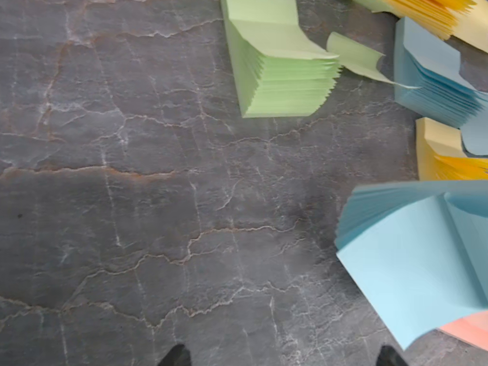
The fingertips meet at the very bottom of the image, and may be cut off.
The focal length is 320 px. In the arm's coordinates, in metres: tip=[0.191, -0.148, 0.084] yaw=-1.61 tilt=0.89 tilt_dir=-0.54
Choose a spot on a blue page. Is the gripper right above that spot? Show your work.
Blue page: pixel (406, 262)
Spot straight below the gripper: (199, 330)
Gap right in the picture ≈ 0.079 m
Gap up in the picture ≈ 0.029 m
Picture right, in the arm's axes = (cos(yaw), sin(yaw)) = (cos(-1.61), sin(-1.61)) = (-0.039, -0.999)
Picture up, in the arm's axes = (-sin(yaw), cos(yaw)) = (0.999, -0.039)
Move = gap right * picture right + gap up * picture up = 0.079 * (-0.039, -0.999) + 0.029 * (0.999, -0.039) = (0.026, -0.080) m
Target = tip + move = (0.191, -0.148) + (0.026, -0.080) = (0.217, -0.228) m
Length of the move = sqrt(0.026^2 + (-0.080)^2) = 0.084 m
Lined up (within 0.02 m)? 0.084 >= 0.02, so no
